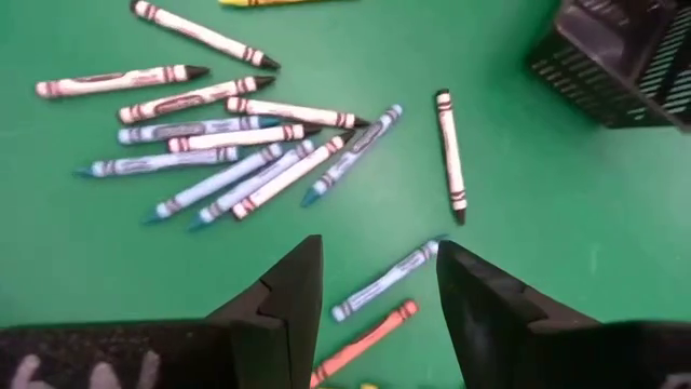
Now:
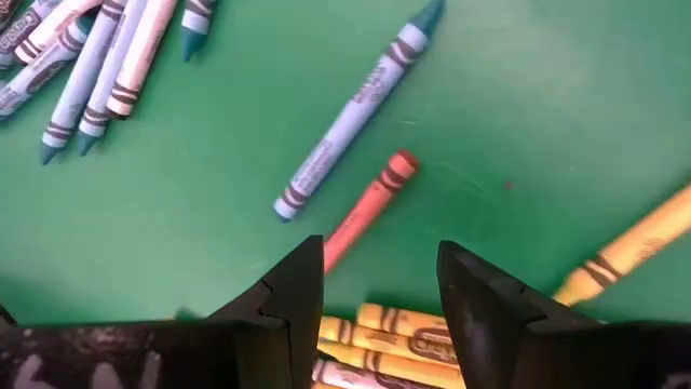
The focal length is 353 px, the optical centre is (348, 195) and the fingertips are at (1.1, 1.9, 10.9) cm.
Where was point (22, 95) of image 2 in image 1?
[150, 169]
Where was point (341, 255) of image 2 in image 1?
[366, 350]
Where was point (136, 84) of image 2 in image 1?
[260, 203]
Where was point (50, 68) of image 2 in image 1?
[190, 163]
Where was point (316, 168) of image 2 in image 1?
[368, 297]
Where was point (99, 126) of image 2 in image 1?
[213, 218]
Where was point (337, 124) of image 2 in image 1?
[386, 277]
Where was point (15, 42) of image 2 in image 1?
[173, 136]
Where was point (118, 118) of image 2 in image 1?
[232, 218]
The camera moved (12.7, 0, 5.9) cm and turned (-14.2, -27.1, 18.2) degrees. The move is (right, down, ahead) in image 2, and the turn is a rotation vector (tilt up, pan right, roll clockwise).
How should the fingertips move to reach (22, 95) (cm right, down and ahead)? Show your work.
In image 1: (150, 169)
Lens distortion: small
Without the rotation = (150, 169) rotated by (14.2, 27.1, -18.2) degrees = (318, 120)
Parallax in x = 318 - 22 = 296 px
Pixels from centre = 318 - 348 = -30 px
Depth = (focal length × move right - pixels from centre × move ahead) / parallax = (353 × 12.7 - (-30) × 5.9) / 296 = (4483.1 - (-177)) / 296 = 4660.1 / 296 = 15.7 cm
Right of the camera ≈ -14.7 cm
Down from the camera ≈ -4.5 cm
From the fingertips = (right, down, depth) - fingertips = (-14.7, -4.5, 15.7) - (1.1, 1.9, 10.9) = (-15.8, -6.4, 4.8) cm
Between the fingers? no
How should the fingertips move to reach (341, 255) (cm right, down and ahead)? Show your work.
In image 1: (366, 350)
Lens distortion: small
Without the rotation = (366, 350) rotated by (14.2, 27.1, -18.2) degrees = (583, 229)
Parallax in x = 583 - 341 = 242 px
Pixels from centre = 583 - 348 = 235 px
Depth = (focal length × move right - pixels from centre × move ahead) / parallax = (353 × 12.7 - 235 × 5.9) / 242 = (4483.1 - 1386.5) / 242 = 3096.6 / 242 = 12.8 cm
Right of the camera = (x - centre x) × depth / focal length = (341 - 348) × 12.8 / 353 = -0.3 cm
Down from the camera = (y - centre y) × depth / focal length = (255 - 195) × 12.8 / 353 = 2.2 cm
From the fingertips = (right, down, depth) - fingertips = (-0.3, 2.2, 12.8) - (1.1, 1.9, 10.9) = (-1.4, 0.3, 1.9) cm
Between the fingers? no
